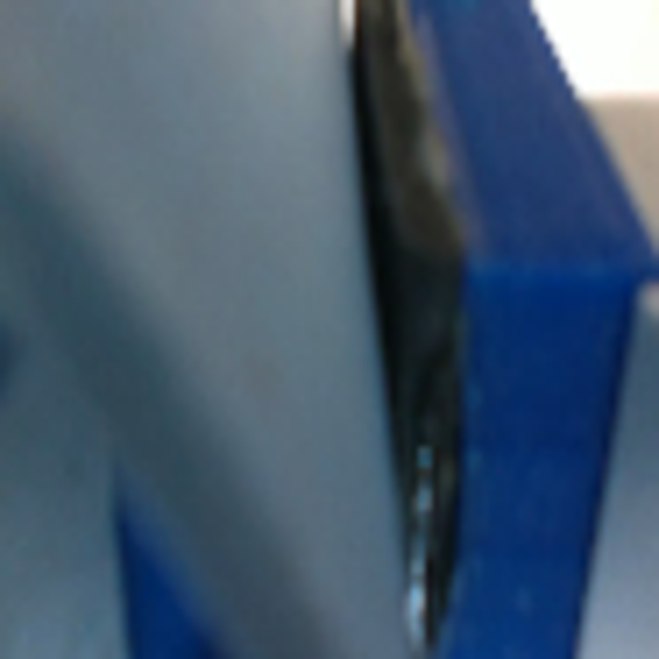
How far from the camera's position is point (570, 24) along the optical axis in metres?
0.33

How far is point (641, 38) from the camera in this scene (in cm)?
33.0

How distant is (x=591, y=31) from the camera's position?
0.33m

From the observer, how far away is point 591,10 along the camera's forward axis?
32.4 cm

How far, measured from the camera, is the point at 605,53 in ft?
1.08
